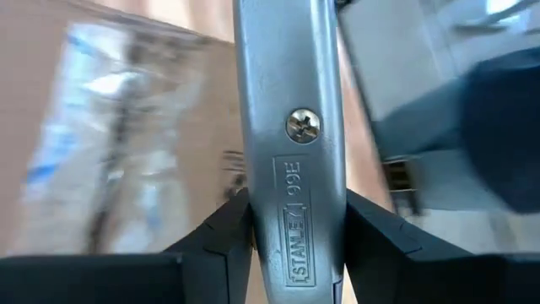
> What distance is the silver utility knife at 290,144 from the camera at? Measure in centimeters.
about 8 cm
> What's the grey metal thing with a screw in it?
It's a Stanley 99E utility knife.
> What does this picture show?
A gripper's black fingers holding a metal utility knife in front of a blurred, cluttered background.
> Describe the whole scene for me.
A grey metal Stanley 99E utility knife is held upright between two black gripper fingers. Behind it is a blurry background with a brown surface, some crinkled clear plastic on the left, and a dark blue shape on the right.
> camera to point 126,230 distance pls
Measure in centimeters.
about 13 cm
